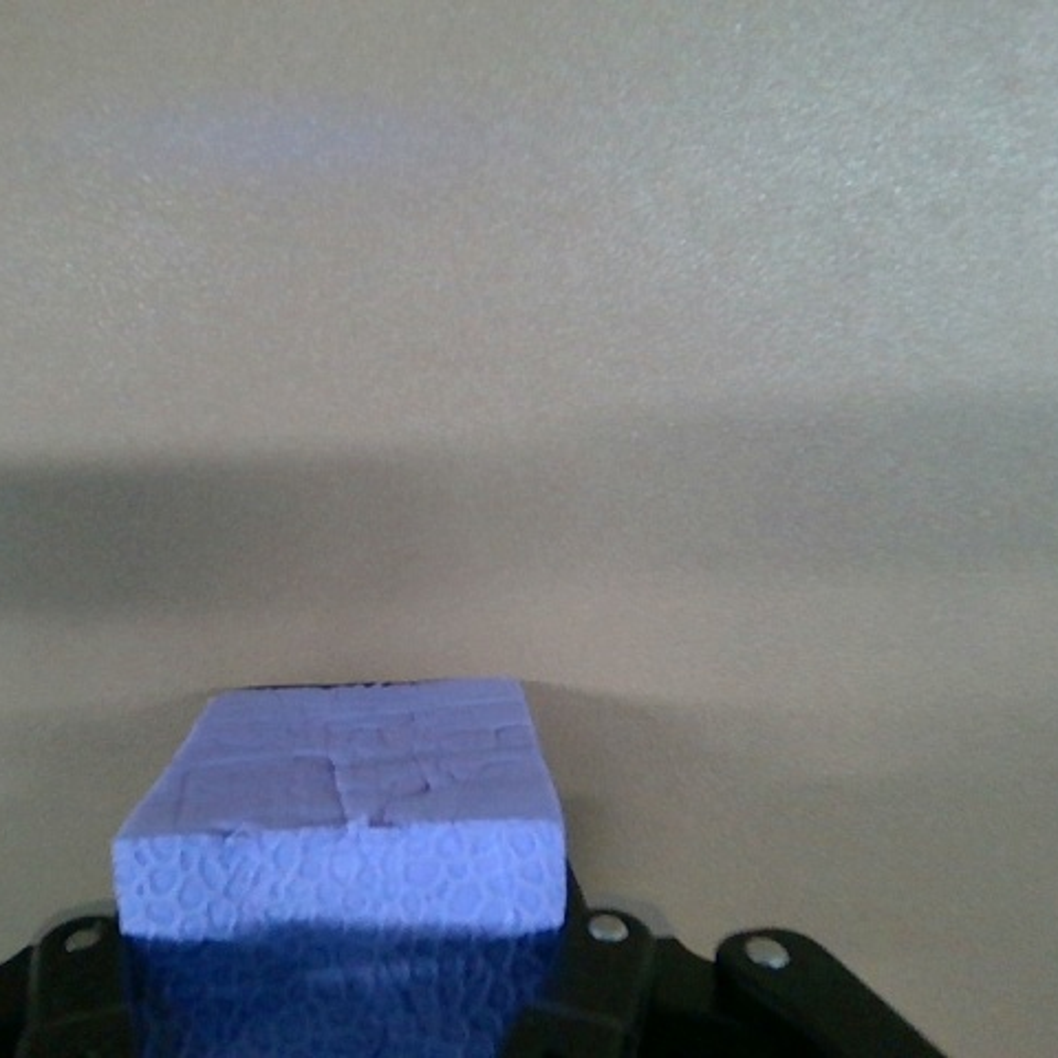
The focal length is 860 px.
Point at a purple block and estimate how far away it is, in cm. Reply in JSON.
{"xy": [397, 805], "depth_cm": 11.6}
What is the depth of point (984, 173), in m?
0.140
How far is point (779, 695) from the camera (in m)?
0.161
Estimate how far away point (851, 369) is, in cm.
14.8
